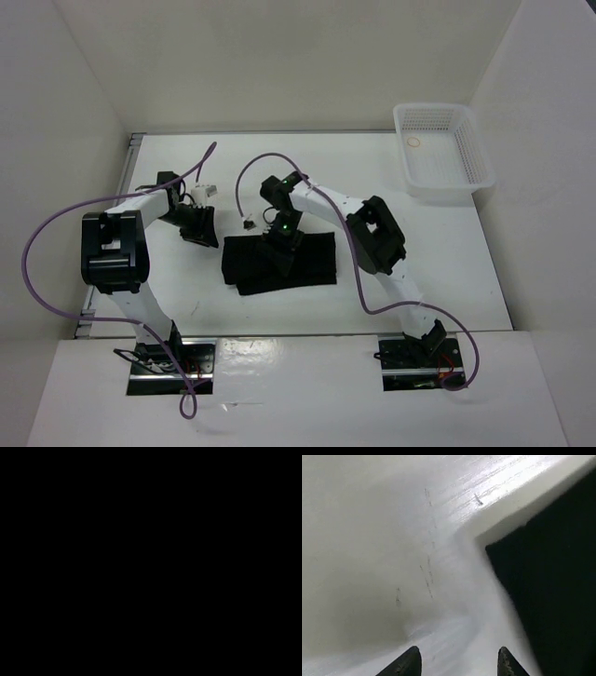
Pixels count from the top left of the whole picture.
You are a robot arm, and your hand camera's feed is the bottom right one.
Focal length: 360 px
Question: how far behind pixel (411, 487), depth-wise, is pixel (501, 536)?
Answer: 23 mm

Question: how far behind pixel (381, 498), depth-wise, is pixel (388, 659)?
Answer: 26 mm

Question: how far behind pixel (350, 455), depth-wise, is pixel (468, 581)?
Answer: 36 mm

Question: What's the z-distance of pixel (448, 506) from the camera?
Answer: 139 mm

